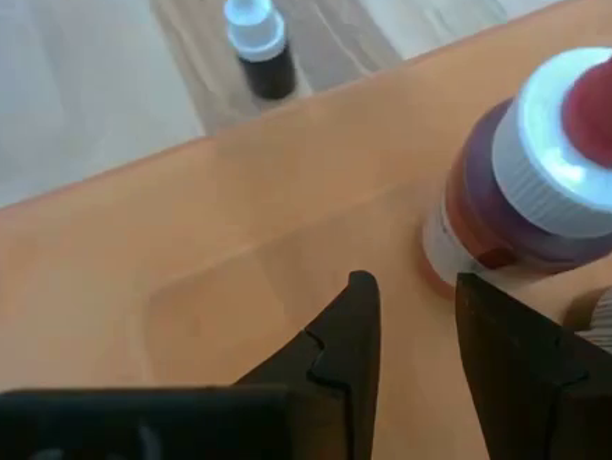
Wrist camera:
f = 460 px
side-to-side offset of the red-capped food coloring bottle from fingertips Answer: 1.8 centimetres to the right
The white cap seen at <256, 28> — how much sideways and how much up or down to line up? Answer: 4.7 centimetres to the left; 5.9 centimetres up
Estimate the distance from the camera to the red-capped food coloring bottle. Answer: ~6.4 centimetres
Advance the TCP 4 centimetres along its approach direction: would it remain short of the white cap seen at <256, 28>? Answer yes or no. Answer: yes
